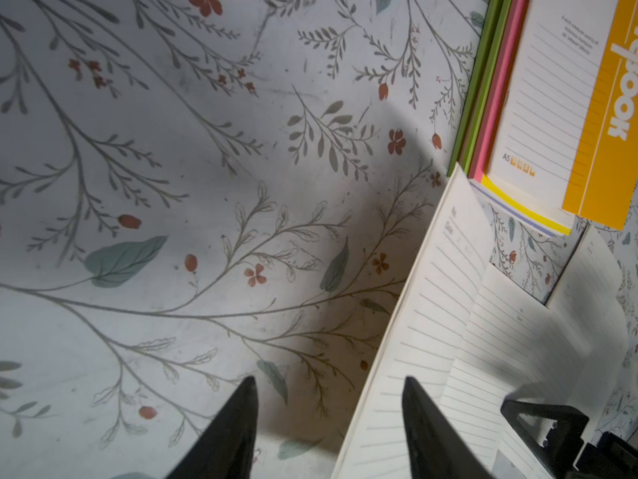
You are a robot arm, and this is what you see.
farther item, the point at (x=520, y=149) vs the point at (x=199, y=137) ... the point at (x=520, y=149)
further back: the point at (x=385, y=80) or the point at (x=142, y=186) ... the point at (x=385, y=80)
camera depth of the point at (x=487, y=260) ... 202 mm
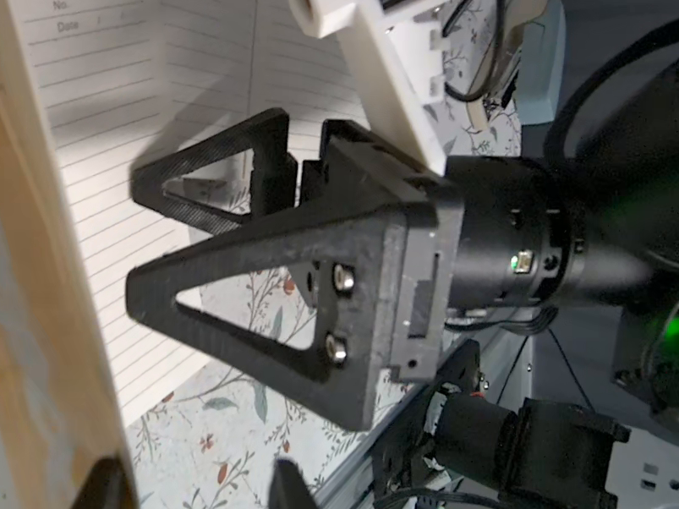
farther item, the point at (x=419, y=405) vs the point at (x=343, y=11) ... the point at (x=419, y=405)
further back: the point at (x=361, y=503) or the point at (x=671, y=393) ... the point at (x=361, y=503)
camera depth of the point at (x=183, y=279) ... 164 mm
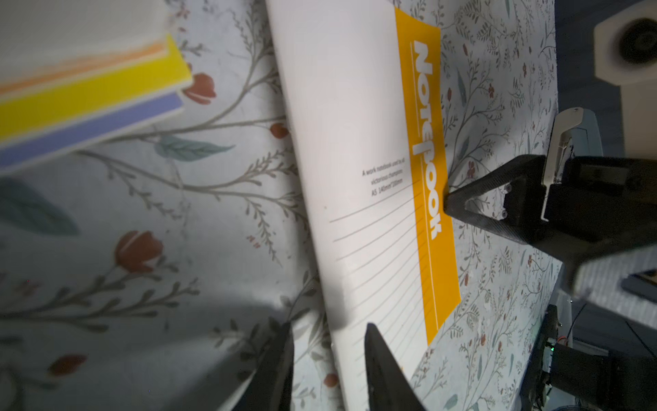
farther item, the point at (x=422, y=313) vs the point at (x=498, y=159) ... the point at (x=498, y=159)
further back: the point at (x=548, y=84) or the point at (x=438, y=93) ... the point at (x=548, y=84)
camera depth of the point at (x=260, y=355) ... 93 mm
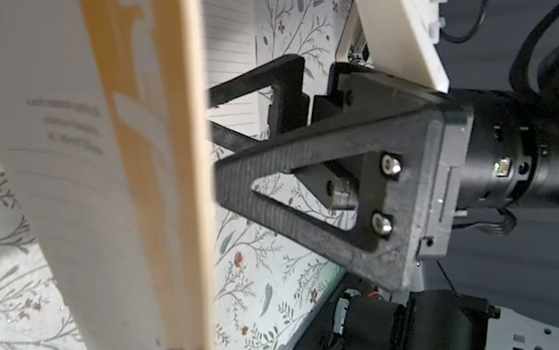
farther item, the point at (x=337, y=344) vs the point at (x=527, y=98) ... the point at (x=337, y=344)
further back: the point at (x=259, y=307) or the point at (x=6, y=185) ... the point at (x=259, y=307)
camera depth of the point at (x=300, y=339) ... 504 mm
